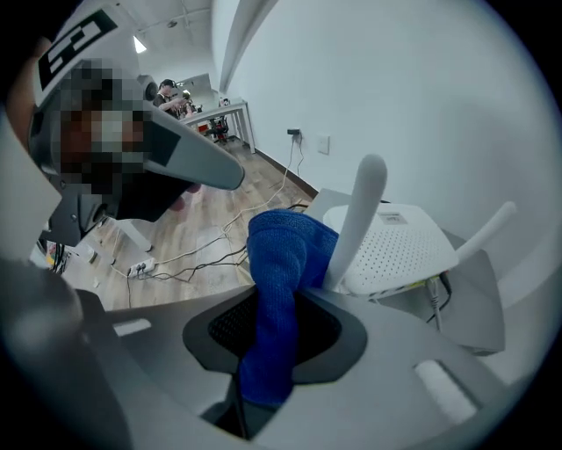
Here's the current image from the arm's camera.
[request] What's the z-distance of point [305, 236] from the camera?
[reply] about 4.1 inches
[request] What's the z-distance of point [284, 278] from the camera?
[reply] about 3.6 inches
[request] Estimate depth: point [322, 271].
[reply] about 4.2 inches
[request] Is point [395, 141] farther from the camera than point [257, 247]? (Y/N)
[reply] Y
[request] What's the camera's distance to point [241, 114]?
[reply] about 59.8 inches
